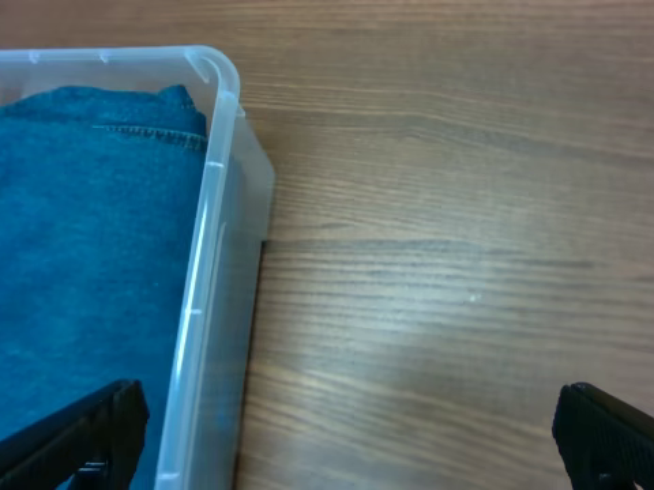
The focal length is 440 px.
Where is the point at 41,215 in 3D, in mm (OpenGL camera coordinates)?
(-158, 16, -253)

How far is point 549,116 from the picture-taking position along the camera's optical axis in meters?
0.35

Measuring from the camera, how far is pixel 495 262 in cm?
33.5

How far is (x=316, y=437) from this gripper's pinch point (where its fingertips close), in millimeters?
269

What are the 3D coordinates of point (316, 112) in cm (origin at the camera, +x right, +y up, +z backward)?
(-0.8, 11.7, -39.0)

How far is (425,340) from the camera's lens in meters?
0.34

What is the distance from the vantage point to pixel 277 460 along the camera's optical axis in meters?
0.34

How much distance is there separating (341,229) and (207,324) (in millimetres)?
157

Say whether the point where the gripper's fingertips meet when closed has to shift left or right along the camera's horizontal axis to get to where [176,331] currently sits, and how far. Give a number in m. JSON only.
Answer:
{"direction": "left", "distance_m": 0.090}

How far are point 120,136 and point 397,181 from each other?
206 millimetres

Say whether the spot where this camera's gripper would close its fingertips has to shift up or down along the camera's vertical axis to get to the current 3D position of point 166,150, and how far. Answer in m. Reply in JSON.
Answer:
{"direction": "up", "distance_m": 0.089}

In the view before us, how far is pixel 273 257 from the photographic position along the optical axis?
0.37 meters

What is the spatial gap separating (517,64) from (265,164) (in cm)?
22.6

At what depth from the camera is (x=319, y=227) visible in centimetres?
36.9

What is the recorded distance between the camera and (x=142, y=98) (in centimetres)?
27.4

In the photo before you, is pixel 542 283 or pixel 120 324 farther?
pixel 542 283

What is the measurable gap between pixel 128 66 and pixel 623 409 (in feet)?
0.97

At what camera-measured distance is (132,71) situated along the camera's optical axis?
275mm

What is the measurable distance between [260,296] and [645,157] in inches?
12.69

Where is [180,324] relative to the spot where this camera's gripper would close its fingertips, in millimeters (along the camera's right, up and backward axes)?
(-80, -7, -138)

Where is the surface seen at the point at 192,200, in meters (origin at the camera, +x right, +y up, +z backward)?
(-0.078, 0.026, -0.262)

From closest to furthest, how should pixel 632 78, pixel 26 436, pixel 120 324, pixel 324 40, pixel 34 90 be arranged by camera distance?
pixel 26 436 < pixel 120 324 < pixel 34 90 < pixel 632 78 < pixel 324 40

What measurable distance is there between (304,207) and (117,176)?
0.517ft

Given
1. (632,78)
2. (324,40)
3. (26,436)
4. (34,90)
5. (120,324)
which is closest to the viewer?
(26,436)

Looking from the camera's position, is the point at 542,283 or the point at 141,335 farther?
the point at 542,283

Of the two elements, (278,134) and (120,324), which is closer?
(120,324)

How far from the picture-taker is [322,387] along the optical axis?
0.34 metres
